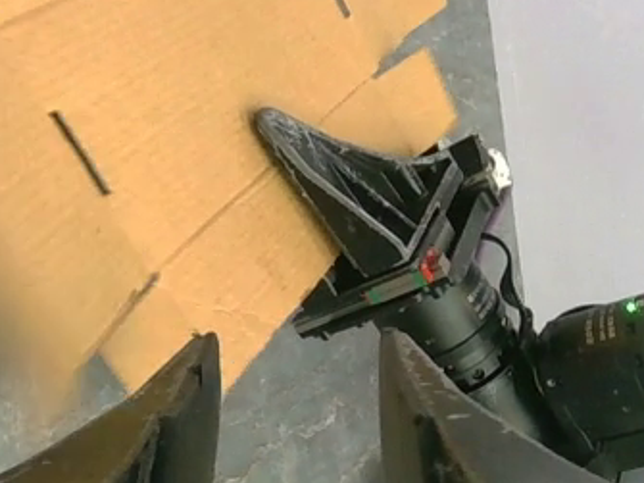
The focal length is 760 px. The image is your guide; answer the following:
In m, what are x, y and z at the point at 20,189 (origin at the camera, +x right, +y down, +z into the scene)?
(-0.084, -0.014, 0.208)

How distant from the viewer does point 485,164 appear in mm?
389

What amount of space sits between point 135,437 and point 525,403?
0.286 m

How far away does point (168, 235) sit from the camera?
244mm

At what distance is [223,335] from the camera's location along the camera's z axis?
249mm

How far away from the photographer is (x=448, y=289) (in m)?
0.329

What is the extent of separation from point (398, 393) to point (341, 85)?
25.9 centimetres

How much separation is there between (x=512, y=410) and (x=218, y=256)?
0.551ft

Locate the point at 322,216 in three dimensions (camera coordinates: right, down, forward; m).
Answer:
(0.000, -0.010, 0.299)

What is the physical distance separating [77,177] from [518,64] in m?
0.658

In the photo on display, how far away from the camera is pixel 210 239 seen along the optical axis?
258mm

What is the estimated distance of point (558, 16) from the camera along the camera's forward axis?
776 mm

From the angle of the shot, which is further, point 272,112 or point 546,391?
point 546,391

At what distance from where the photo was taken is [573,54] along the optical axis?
768mm

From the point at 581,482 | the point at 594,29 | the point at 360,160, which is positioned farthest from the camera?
the point at 594,29

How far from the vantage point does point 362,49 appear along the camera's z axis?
0.383 meters

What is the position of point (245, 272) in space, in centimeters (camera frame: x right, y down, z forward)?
(-2.7, 1.1, 26.7)

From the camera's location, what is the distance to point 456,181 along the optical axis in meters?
0.370

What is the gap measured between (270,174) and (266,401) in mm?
144

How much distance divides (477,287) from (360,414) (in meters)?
0.157

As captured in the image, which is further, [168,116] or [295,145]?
[295,145]

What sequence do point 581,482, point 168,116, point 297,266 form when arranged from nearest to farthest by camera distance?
point 581,482 < point 168,116 < point 297,266

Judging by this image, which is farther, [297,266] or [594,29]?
[594,29]
